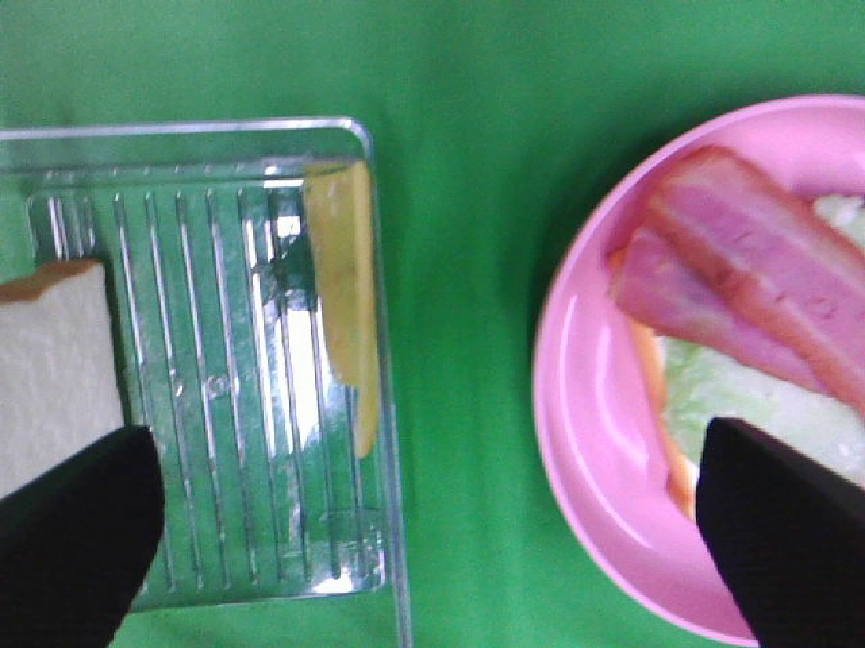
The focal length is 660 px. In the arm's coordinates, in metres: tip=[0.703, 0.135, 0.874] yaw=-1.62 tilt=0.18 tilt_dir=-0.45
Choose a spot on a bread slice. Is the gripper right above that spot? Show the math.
Bread slice: at (58, 381)
Where the gripper would land: (397, 305)
Offset right in the picture ≈ -0.109 m
Offset up in the picture ≈ -0.017 m
Picture right, in the arm's axes = (cos(yaw), sin(yaw)) = (cos(-1.62), sin(-1.62)) = (-0.049, -0.999)
Picture up, in the arm's axes = (-sin(yaw), cos(yaw)) = (0.999, -0.049)
Move = offset right × picture right + offset up × picture up = -0.109 × (-0.049, -0.999) + (-0.017) × (0.999, -0.049) = (-0.012, 0.110) m
New position = tip + move = (0.703, 0.135) + (-0.012, 0.110) = (0.691, 0.245) m
Length of the move = √((-0.012)² + 0.110²) = 0.111 m
Lined up (within 0.02 m)? 0.111 ≥ 0.02, so no
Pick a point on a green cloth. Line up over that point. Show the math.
Green cloth: at (506, 111)
Where the gripper would land: (397, 305)
Offset right in the picture ≈ 0.040 m
Offset up in the picture ≈ 0.074 m
Picture right, in the arm's axes = (cos(yaw), sin(yaw)) = (cos(-1.62), sin(-1.62)) = (-0.049, -0.999)
Picture up, in the arm's axes = (-sin(yaw), cos(yaw)) = (0.999, -0.049)
Move = offset right × picture right + offset up × picture up = 0.040 × (-0.049, -0.999) + 0.074 × (0.999, -0.049) = (0.072, -0.044) m
New position = tip + move = (0.703, 0.135) + (0.072, -0.044) = (0.775, 0.091) m
Length of the move = √(0.072² + (-0.044)²) = 0.084 m
Already lined up (within 0.02 m)? 0.084 ≥ 0.02, so no
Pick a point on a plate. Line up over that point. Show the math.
Plate: at (604, 466)
Where the gripper would land: (397, 305)
Offset right in the picture ≈ 0.084 m
Offset up in the picture ≈ -0.064 m
Picture right, in the arm's axes = (cos(yaw), sin(yaw)) = (cos(-1.62), sin(-1.62)) = (-0.049, -0.999)
Picture up, in the arm's axes = (-sin(yaw), cos(yaw)) = (0.999, -0.049)
Move = offset right × picture right + offset up × picture up = 0.084 × (-0.049, -0.999) + (-0.064) × (0.999, -0.049) = (-0.068, -0.081) m
New position = tip + move = (0.703, 0.135) + (-0.068, -0.081) = (0.635, 0.054) m
Length of the move = √((-0.068)² + (-0.081)²) = 0.106 m
Already lined up (within 0.02 m)? 0.106 ≥ 0.02, so no
